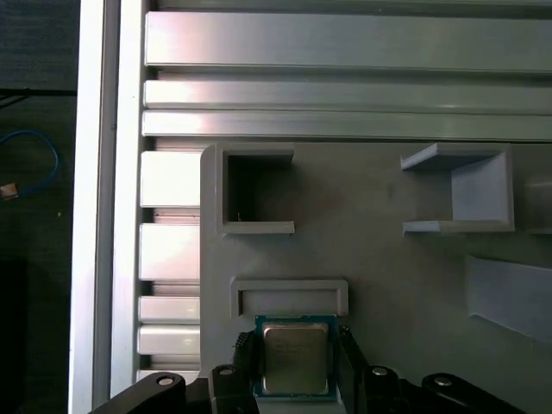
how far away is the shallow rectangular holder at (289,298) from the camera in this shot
6.7 inches
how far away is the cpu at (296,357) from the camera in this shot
5.8 inches
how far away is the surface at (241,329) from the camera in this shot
6.8 inches
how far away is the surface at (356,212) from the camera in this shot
7.1 inches
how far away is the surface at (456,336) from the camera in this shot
7.1 inches
